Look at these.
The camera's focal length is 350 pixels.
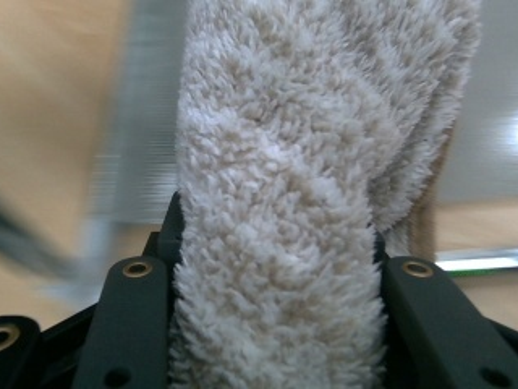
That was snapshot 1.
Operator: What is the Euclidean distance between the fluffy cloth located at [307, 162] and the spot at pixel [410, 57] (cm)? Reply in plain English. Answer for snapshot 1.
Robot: From the fluffy cloth located at [307, 162] to the spot at pixel [410, 57] it is 3.9 centimeters.
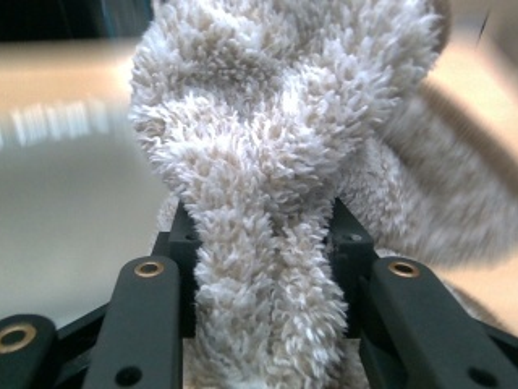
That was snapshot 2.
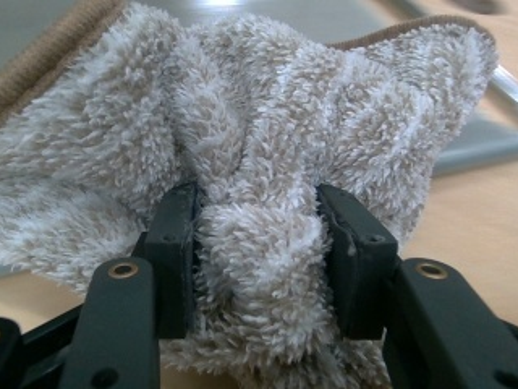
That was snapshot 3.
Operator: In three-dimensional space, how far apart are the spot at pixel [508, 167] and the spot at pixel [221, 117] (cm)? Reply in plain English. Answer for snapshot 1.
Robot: The direct distance between the spot at pixel [508, 167] and the spot at pixel [221, 117] works out to 12.3 centimeters.
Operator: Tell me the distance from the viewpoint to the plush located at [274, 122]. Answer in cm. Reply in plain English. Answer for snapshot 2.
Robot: Measured from the camera, the plush located at [274, 122] is 8.4 centimeters away.
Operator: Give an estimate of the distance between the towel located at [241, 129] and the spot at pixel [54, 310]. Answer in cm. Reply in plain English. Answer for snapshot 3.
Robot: The towel located at [241, 129] and the spot at pixel [54, 310] sit about 6.9 centimeters from each other.
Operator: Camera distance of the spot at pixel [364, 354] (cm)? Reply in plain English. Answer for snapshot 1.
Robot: Relative to the camera, the spot at pixel [364, 354] sits at a depth of 6.8 centimeters.
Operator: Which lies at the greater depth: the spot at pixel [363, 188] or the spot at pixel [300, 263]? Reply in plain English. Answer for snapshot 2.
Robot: Between the spot at pixel [363, 188] and the spot at pixel [300, 263], the greater distance from the camera belongs to the spot at pixel [363, 188].
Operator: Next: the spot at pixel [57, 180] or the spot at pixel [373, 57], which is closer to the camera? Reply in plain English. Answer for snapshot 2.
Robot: Comparing the spot at pixel [57, 180] and the spot at pixel [373, 57], the smaller distance from the camera belongs to the spot at pixel [373, 57].
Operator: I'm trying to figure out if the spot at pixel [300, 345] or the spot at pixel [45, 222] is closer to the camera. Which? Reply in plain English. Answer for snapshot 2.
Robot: When the spot at pixel [300, 345] and the spot at pixel [45, 222] are compared by distance to the camera, the closer is the spot at pixel [300, 345].
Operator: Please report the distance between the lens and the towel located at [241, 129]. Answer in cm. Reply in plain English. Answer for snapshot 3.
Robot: The depth of the towel located at [241, 129] is 9.7 centimeters.
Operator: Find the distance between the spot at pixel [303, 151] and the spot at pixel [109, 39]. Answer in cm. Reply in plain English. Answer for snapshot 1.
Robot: The distance of the spot at pixel [303, 151] from the spot at pixel [109, 39] is about 18.7 centimeters.
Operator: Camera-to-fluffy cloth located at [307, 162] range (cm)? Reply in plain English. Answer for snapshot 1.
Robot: The fluffy cloth located at [307, 162] lies at roughly 7.4 centimeters from the camera.
